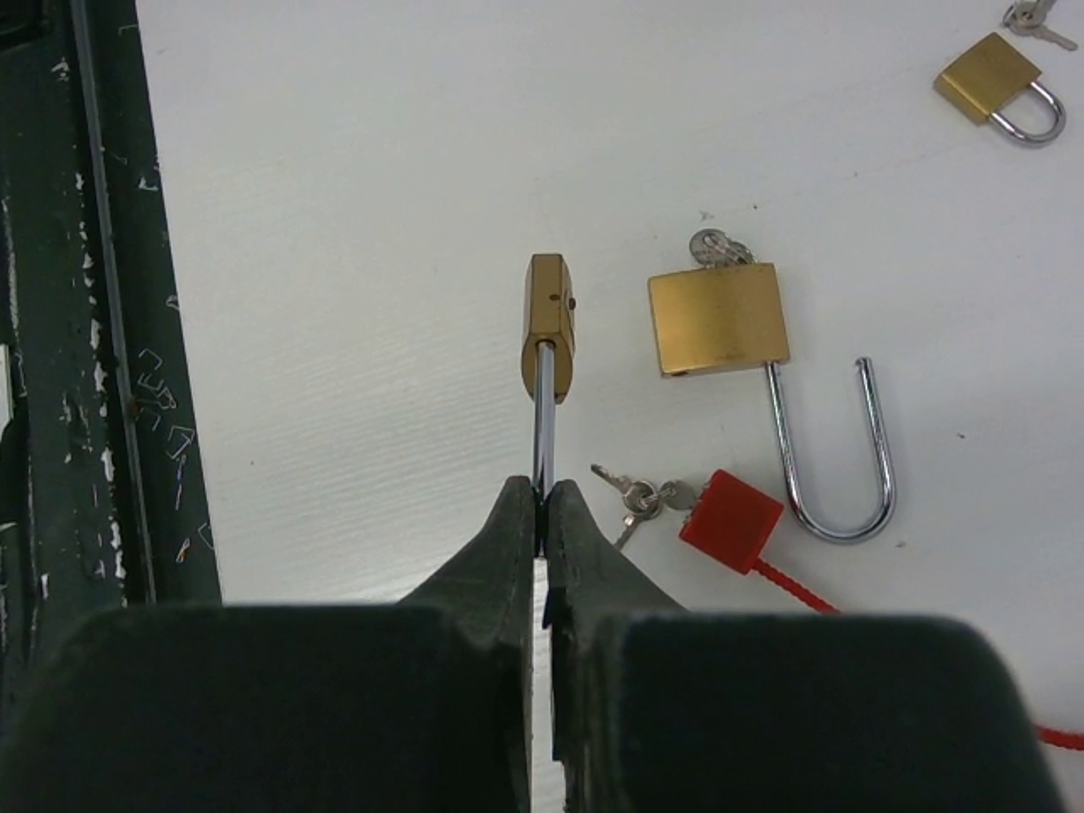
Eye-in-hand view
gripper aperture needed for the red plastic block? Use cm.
3

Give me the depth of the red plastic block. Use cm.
27

